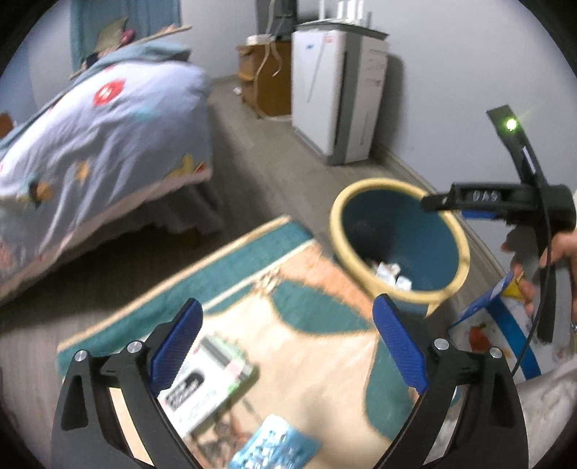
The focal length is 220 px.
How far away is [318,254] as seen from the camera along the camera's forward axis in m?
0.326

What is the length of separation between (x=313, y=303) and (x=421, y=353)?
0.739ft

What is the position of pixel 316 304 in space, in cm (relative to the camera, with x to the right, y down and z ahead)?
(3.7, 8.6, 28.1)

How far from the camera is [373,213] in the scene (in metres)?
0.444

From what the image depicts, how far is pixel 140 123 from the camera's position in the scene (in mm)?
275

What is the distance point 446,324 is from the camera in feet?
1.523

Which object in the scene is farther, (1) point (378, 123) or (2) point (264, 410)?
(1) point (378, 123)

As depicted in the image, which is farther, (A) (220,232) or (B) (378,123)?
(B) (378,123)

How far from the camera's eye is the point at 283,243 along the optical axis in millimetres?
338

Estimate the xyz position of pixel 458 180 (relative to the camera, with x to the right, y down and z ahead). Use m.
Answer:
(0.587, -0.201, 0.586)

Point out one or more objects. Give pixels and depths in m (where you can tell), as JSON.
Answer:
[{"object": "white appliance", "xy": [339, 91], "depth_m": 0.642}, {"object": "patterned rug", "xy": [306, 346], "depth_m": 0.247}, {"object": "bin", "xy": [337, 231], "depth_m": 0.318}, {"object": "wooden cabinet", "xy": [267, 75], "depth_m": 1.013}, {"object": "light blue wrapper", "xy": [274, 447]}, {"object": "blue quilt", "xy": [100, 136]}]

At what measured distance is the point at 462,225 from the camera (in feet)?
2.009

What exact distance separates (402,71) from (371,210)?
2.173ft

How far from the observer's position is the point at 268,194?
2.538 feet

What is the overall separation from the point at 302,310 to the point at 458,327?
455mm

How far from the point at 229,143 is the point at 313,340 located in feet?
3.429

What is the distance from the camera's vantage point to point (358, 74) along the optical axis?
0.600 metres

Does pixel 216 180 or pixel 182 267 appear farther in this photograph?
pixel 216 180
